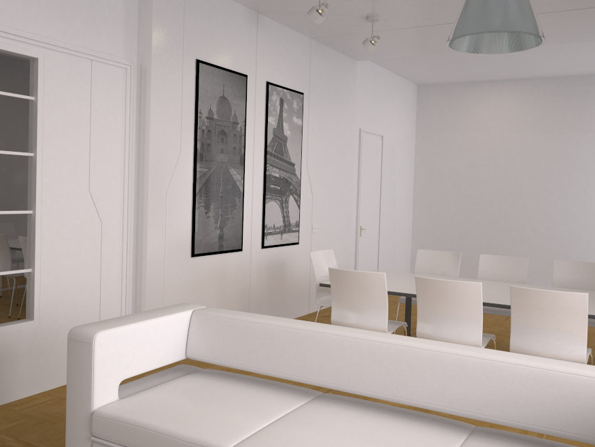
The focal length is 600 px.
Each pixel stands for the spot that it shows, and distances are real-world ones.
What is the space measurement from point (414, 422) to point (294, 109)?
480 cm

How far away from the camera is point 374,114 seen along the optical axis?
30.4 feet

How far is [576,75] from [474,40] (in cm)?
751

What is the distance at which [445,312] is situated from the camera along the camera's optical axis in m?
4.26

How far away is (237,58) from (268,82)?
0.57 meters

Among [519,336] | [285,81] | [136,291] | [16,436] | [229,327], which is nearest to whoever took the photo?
[229,327]

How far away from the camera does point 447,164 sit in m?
10.6

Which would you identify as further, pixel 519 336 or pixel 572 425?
pixel 519 336

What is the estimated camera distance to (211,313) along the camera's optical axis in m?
3.20

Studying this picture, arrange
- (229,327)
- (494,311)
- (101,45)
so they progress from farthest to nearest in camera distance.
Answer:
1. (494,311)
2. (101,45)
3. (229,327)

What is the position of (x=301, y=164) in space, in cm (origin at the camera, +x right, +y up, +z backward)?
(5, 69, -710)

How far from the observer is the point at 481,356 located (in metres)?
2.49

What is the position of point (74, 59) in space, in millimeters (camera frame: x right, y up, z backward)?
(-1650, 1213, -4467)

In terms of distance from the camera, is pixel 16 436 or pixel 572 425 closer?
pixel 572 425

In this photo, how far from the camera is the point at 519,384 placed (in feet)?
7.83

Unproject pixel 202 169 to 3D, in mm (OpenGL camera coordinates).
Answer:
(-870, 498, -5519)

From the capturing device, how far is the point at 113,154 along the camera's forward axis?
485cm

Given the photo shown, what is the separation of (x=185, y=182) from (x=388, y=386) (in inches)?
127

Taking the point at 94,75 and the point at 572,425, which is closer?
the point at 572,425

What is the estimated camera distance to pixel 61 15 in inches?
171

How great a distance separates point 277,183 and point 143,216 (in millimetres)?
1979

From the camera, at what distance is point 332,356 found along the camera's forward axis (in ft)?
9.18

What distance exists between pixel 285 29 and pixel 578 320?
4.39 meters
